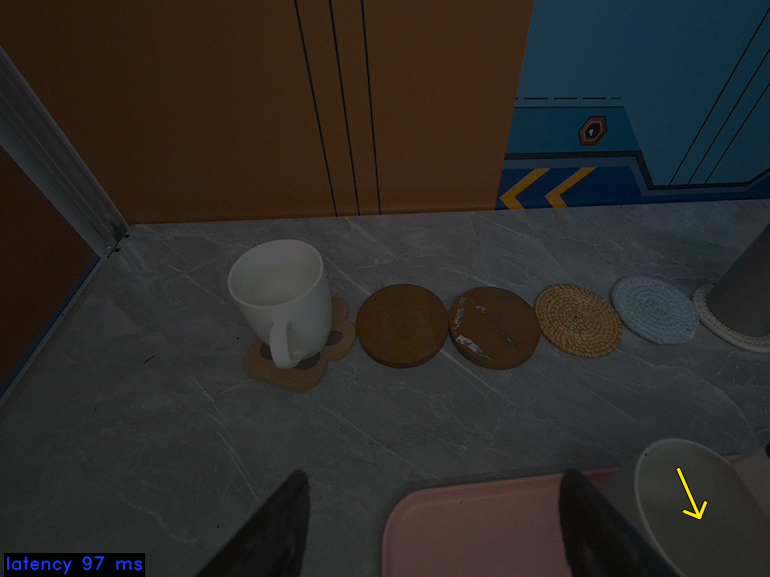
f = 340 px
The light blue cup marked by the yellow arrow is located 26.0 centimeters from the end effector's fingertips.
